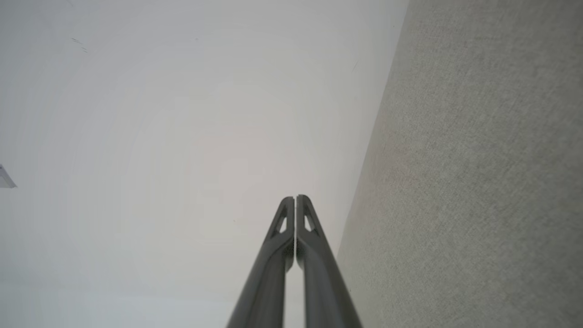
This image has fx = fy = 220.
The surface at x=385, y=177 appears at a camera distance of 0.322 m.
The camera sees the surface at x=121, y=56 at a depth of 0.486 m.
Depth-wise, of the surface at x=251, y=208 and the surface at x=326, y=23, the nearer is the surface at x=326, y=23.
